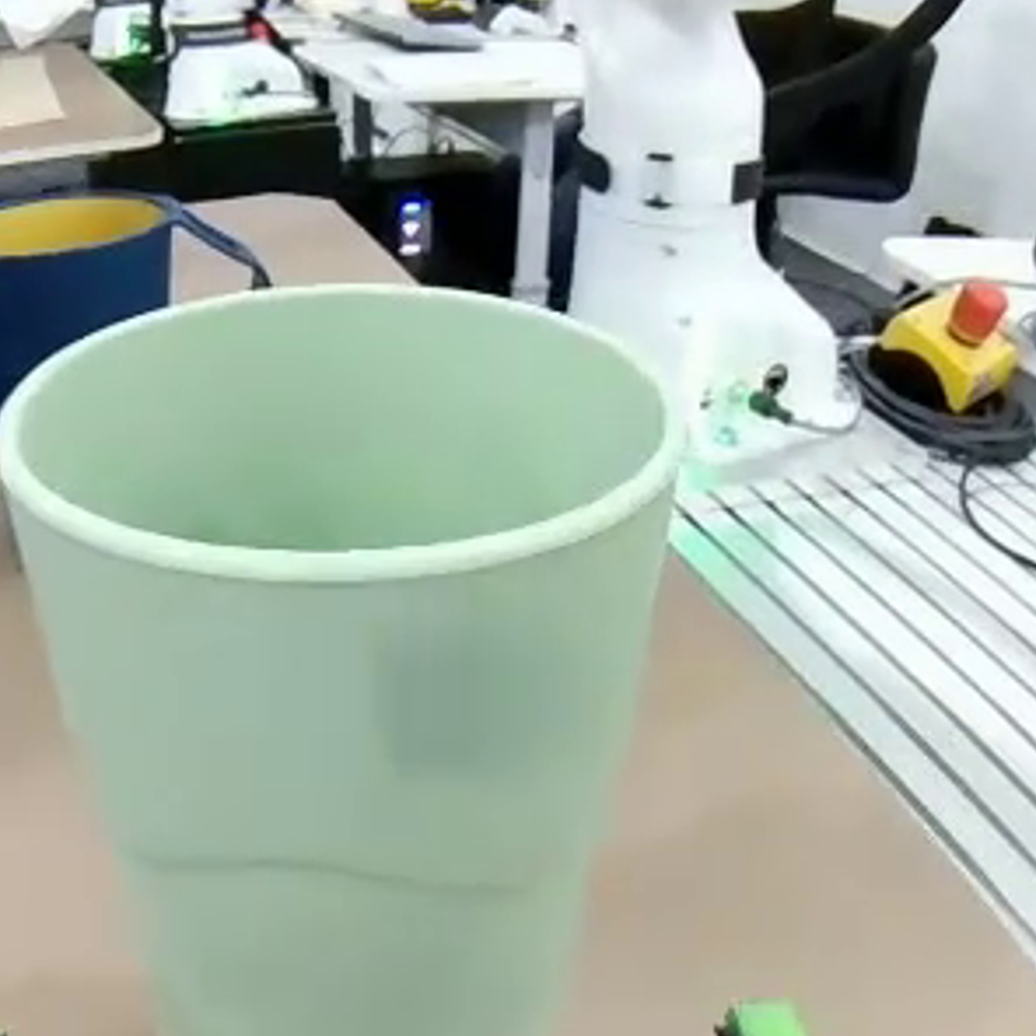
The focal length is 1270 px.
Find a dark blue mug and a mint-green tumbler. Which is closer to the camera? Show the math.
Dark blue mug: at (50, 271), depth ~ 35.8 cm
Mint-green tumbler: at (376, 747), depth ~ 13.9 cm
Depths: 13.9 < 35.8
Closer: mint-green tumbler
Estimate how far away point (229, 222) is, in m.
0.789
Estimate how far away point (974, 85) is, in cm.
261.8
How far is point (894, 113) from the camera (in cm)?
221.8
